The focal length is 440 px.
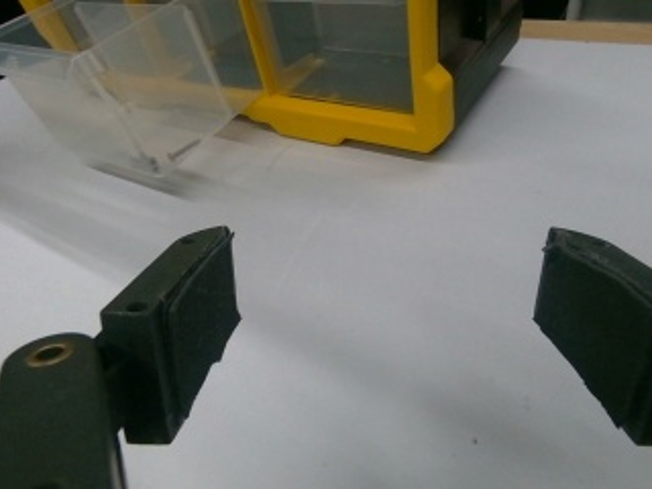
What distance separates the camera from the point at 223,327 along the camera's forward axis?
9.3 centimetres

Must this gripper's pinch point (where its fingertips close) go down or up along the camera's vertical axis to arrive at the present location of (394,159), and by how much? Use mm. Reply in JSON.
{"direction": "up", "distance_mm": 60}

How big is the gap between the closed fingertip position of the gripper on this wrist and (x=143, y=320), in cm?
6.1

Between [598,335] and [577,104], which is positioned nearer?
[598,335]

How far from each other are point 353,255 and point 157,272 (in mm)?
151

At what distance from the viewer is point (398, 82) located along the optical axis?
0.26m

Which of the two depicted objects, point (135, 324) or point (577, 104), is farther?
point (577, 104)

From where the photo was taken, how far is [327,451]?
15.8 centimetres

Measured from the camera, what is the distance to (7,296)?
254mm

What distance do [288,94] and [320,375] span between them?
0.683 ft

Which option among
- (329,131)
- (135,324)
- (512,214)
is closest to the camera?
(135,324)

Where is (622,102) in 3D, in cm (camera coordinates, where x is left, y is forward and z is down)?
(-19.3, 27.4, -9.2)

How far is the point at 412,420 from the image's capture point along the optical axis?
160 mm

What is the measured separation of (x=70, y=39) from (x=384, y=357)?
11.84 inches

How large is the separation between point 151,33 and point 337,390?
8.09 inches

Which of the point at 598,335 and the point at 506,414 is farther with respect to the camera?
the point at 506,414

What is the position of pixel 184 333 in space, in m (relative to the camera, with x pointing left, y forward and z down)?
(0.024, 0.076, 0.015)

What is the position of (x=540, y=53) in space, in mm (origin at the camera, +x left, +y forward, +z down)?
(-171, 341, -152)

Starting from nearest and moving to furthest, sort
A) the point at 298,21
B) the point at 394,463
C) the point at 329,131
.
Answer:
the point at 394,463, the point at 298,21, the point at 329,131

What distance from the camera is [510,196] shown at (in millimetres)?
233

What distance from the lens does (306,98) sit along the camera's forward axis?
1.006 ft

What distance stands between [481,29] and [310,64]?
0.351 ft

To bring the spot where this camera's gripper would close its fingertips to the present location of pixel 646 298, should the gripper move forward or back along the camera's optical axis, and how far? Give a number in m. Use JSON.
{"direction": "back", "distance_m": 0.043}

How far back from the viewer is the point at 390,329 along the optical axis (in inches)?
7.48

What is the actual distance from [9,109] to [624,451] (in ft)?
1.85

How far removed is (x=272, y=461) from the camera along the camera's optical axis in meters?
0.16

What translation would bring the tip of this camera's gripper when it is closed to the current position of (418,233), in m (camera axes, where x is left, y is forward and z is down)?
(-0.033, 0.116, -0.012)
